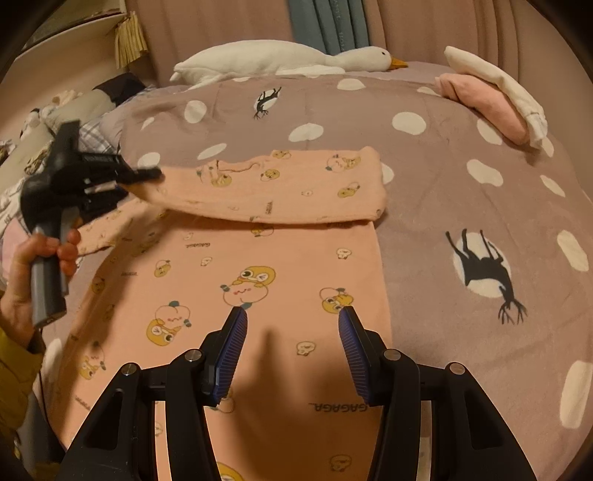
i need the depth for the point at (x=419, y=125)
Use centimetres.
31.3
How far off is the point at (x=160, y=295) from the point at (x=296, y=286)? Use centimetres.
12.9
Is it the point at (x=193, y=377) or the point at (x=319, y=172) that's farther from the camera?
point at (x=319, y=172)
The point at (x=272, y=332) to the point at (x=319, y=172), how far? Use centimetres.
19.4
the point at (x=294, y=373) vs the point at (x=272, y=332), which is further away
point at (x=272, y=332)
